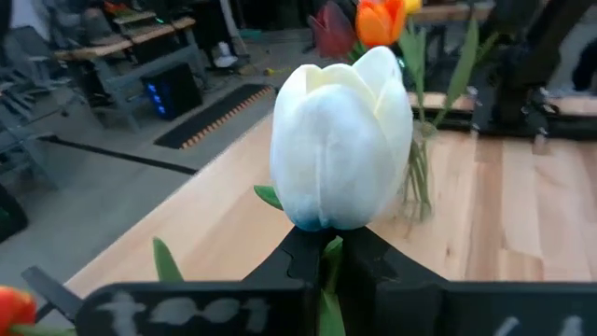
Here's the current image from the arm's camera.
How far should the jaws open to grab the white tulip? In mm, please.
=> approximately 45 millimeters
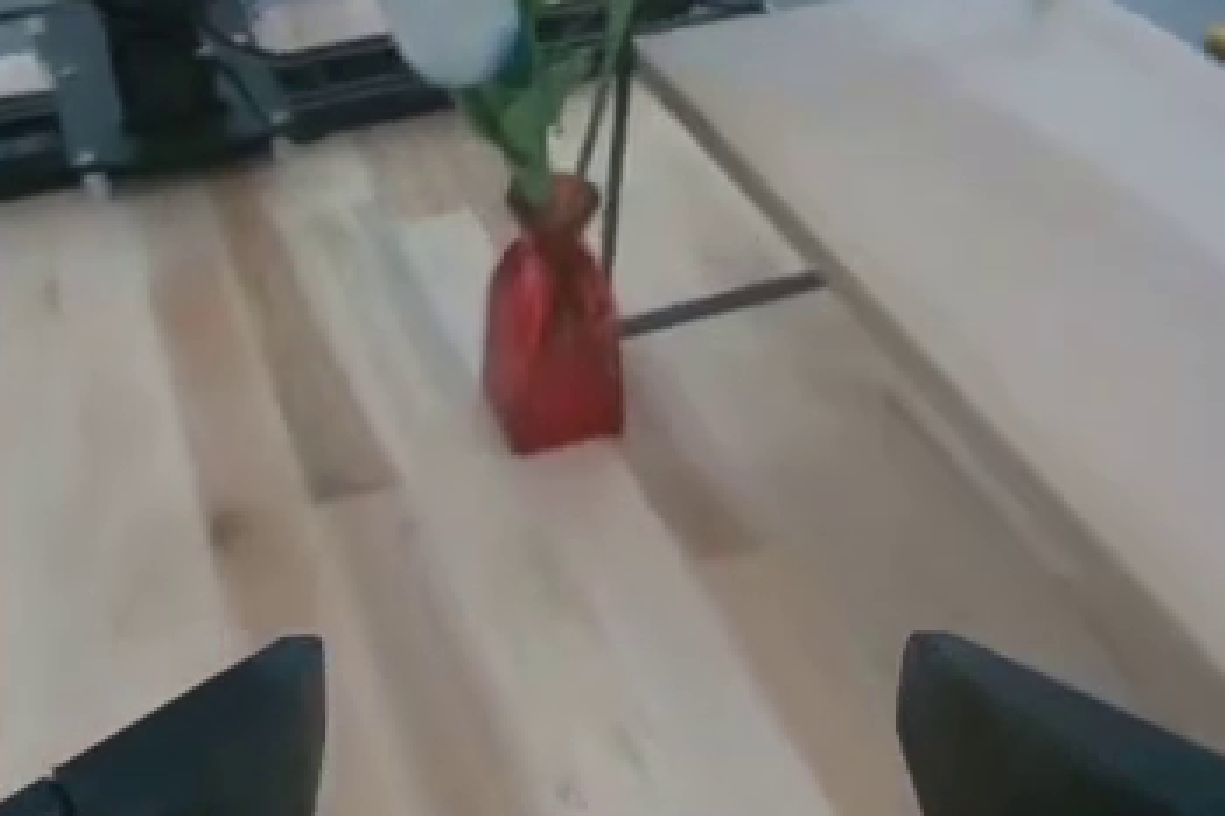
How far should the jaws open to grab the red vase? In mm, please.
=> approximately 52 millimeters
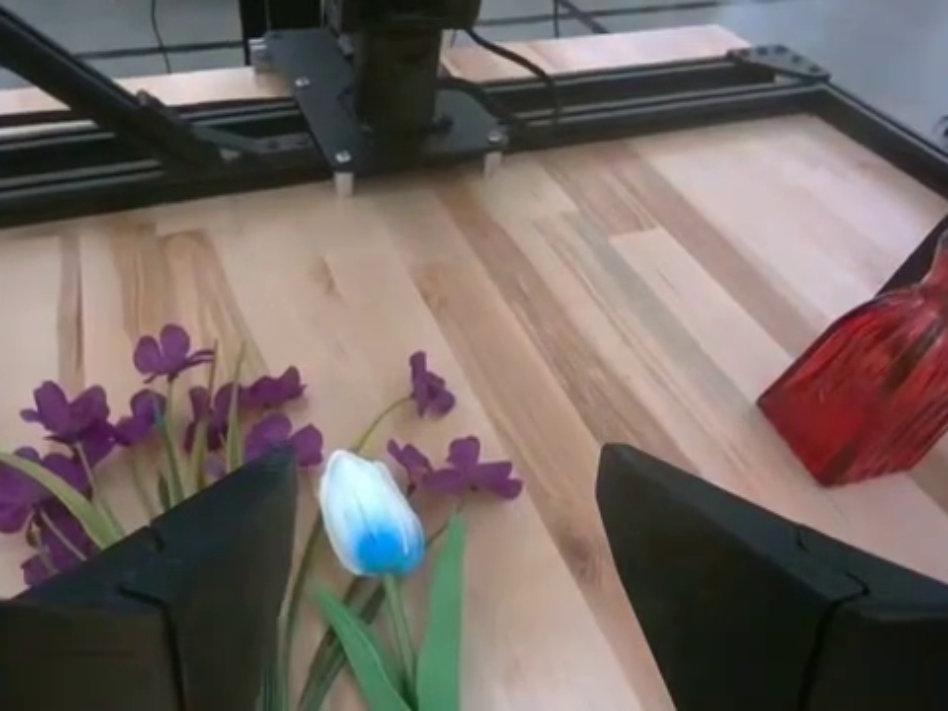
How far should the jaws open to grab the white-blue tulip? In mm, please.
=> approximately 32 millimeters
